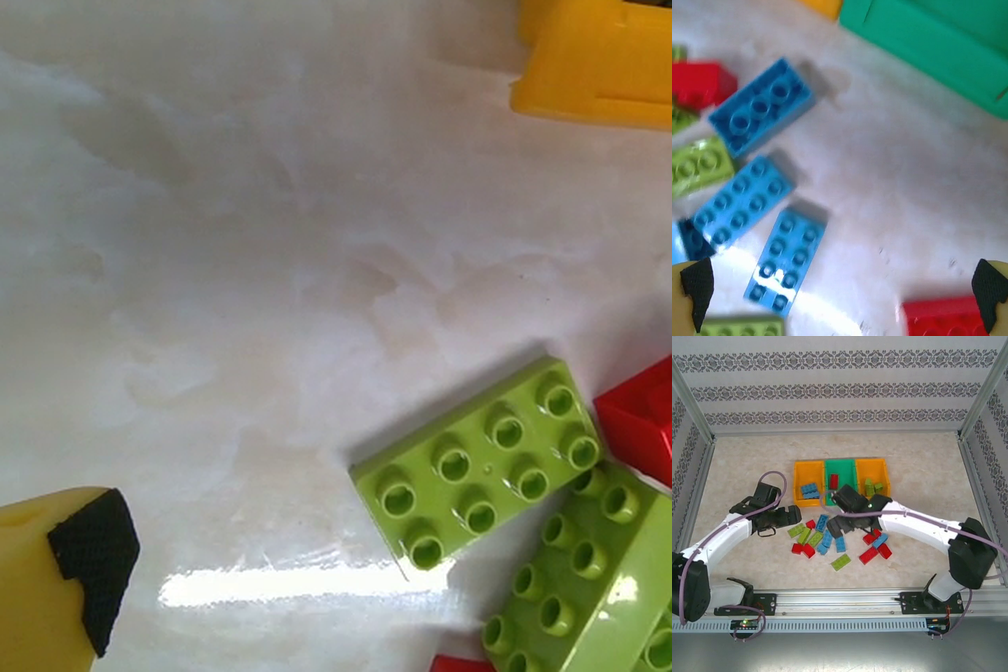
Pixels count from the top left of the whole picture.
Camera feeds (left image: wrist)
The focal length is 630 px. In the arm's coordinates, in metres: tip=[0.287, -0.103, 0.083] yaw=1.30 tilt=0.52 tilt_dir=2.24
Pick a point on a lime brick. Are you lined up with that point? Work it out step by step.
Lime brick: at (480, 467)
Going straight down, the gripper lands at: (348, 418)
Offset right in the picture ≈ 0.033 m
Offset up in the picture ≈ -0.013 m
Picture right, in the arm's axes = (cos(yaw), sin(yaw)) = (cos(1.30), sin(1.30)) = (0.267, 0.964)
Picture up, in the arm's axes = (-sin(yaw), cos(yaw)) = (-0.964, 0.267)
Move = offset right · picture right + offset up · picture up = 0.033 · (0.267, 0.964) + (-0.013) · (-0.964, 0.267) = (0.021, 0.028) m
New position = tip + move = (0.287, -0.103) + (0.021, 0.028) = (0.308, -0.075) m
Distance to move = √(0.021² + 0.028²) = 0.035 m
Lined up (within 0.02 m)? 0.035 ≥ 0.02, so no
